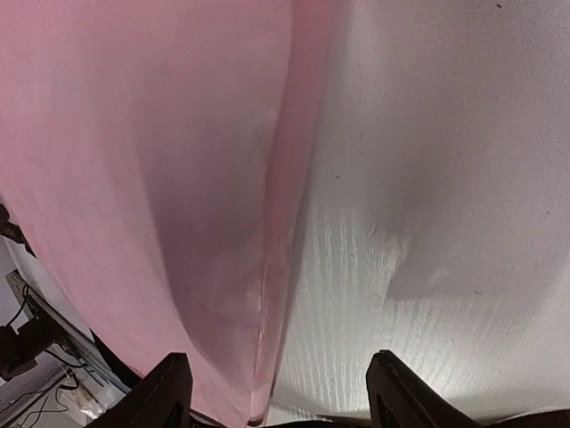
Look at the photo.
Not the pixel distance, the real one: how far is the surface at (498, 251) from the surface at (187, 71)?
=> ~129 mm
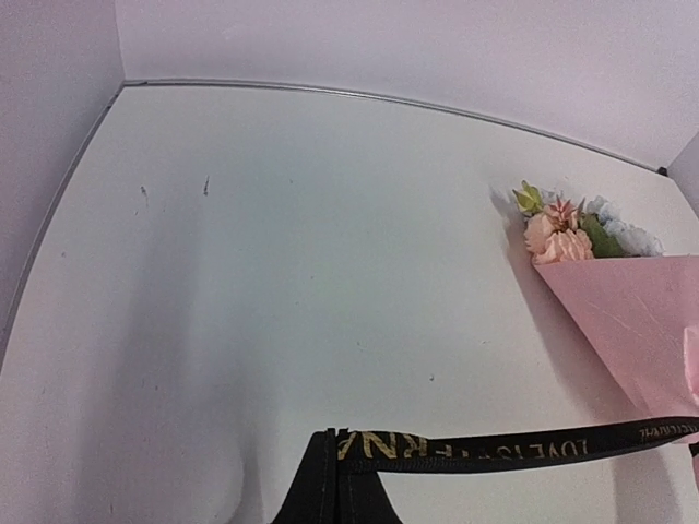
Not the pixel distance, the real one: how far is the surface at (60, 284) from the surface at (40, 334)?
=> ~47 mm
